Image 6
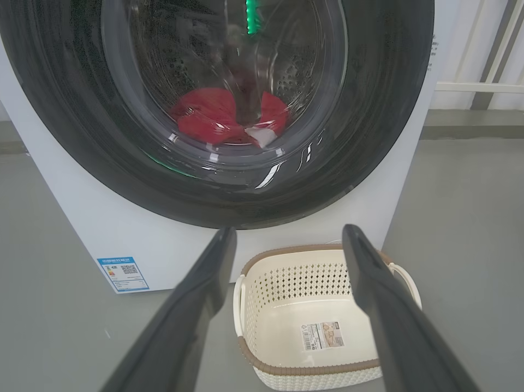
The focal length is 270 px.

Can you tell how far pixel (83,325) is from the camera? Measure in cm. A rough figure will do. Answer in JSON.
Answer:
{"estimate_cm": 58}
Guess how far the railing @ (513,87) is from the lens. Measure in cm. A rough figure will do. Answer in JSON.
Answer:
{"estimate_cm": 122}
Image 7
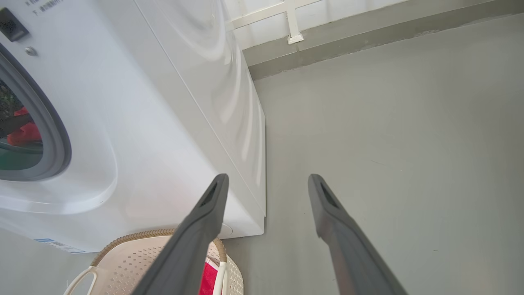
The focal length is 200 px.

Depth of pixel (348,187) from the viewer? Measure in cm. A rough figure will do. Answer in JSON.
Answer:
{"estimate_cm": 49}
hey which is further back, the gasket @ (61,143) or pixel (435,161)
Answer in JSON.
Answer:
{"estimate": "pixel (435,161)"}
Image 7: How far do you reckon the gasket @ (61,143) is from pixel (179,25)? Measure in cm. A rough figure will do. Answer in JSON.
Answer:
{"estimate_cm": 22}
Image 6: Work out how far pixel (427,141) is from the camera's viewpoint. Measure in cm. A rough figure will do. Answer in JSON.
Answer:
{"estimate_cm": 128}
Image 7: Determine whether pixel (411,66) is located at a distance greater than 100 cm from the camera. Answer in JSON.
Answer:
{"estimate": false}
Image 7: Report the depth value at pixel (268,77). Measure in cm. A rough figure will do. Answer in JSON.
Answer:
{"estimate_cm": 99}
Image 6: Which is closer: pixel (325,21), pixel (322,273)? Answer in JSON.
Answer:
{"estimate": "pixel (325,21)"}
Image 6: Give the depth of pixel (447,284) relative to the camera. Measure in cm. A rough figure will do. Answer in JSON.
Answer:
{"estimate_cm": 60}
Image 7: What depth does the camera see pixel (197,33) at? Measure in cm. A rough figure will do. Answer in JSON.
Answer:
{"estimate_cm": 29}
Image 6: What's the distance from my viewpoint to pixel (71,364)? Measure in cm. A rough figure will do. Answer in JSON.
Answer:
{"estimate_cm": 51}
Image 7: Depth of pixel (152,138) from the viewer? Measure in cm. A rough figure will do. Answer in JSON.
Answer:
{"estimate_cm": 23}
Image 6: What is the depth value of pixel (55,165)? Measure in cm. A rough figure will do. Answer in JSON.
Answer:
{"estimate_cm": 42}
